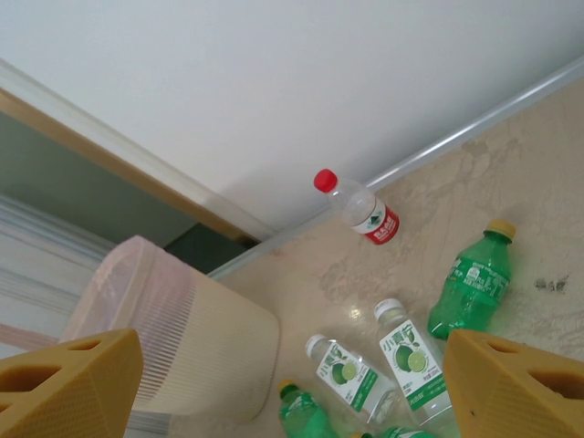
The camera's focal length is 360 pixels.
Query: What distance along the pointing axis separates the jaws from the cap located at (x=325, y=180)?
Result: About 40.1 centimetres.
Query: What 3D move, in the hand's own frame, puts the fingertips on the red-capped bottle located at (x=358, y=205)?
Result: Right: 9.4 centimetres, down: 15.1 centimetres, forward: 41.1 centimetres.
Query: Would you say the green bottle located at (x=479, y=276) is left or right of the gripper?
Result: Right.
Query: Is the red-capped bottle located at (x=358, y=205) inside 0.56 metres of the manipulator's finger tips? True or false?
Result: True.
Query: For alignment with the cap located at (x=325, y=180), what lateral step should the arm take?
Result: Right: 4.3 centimetres.
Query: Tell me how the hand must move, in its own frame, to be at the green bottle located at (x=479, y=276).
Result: Right: 20.6 centimetres, down: 16.4 centimetres, forward: 25.8 centimetres.
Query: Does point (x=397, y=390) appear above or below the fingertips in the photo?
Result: Below.
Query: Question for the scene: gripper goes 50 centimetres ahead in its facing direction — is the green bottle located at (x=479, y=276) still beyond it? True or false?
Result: False.
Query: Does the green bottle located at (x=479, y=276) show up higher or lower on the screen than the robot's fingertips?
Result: Higher.
